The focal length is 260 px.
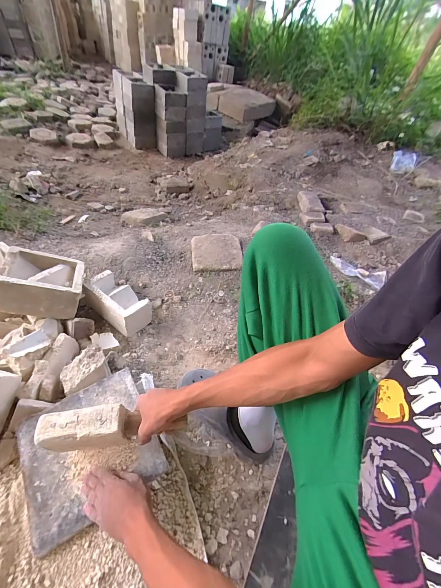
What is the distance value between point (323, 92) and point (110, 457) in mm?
2700

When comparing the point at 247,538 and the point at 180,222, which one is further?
the point at 180,222

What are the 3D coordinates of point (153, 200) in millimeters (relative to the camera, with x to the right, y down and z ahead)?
(-458, -641, 1809)

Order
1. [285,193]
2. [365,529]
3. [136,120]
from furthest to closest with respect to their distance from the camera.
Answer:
[136,120], [285,193], [365,529]

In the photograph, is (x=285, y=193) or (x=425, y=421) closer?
(x=425, y=421)

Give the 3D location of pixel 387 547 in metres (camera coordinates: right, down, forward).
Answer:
(0.157, 0.238, 0.248)

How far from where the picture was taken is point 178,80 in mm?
2013

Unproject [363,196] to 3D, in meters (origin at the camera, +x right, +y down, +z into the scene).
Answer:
(0.872, -0.593, 1.607)

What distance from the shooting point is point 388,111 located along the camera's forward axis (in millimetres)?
2007

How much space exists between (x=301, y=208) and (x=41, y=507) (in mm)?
1452

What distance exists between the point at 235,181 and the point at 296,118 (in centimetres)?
106.9

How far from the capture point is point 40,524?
0.458m

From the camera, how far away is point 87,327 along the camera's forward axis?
0.760m

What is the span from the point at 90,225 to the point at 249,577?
152.9 centimetres

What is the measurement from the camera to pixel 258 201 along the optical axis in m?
1.498

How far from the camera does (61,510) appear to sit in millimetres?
472

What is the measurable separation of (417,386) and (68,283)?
82.2cm

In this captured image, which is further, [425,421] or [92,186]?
[92,186]

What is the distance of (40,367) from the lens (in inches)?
24.44

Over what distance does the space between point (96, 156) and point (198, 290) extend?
1.832 meters

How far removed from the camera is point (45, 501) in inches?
18.90

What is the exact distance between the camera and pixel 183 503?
534mm

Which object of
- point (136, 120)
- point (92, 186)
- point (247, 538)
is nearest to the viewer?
point (247, 538)
